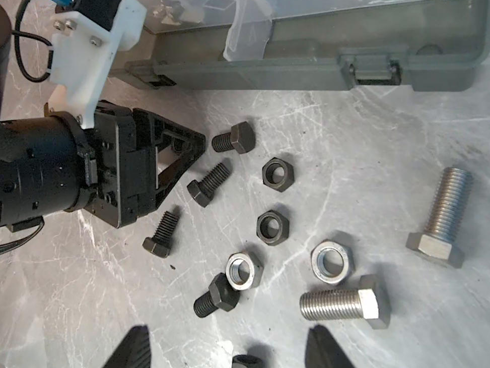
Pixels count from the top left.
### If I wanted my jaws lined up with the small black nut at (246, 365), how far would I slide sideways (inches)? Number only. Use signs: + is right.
0.6

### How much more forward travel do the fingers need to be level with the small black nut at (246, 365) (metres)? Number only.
0.073

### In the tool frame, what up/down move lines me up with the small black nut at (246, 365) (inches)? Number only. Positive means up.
-4.9

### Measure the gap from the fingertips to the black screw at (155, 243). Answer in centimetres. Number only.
19.2

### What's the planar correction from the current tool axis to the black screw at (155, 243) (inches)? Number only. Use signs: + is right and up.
(-2.2, -4.0)

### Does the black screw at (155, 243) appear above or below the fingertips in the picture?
above

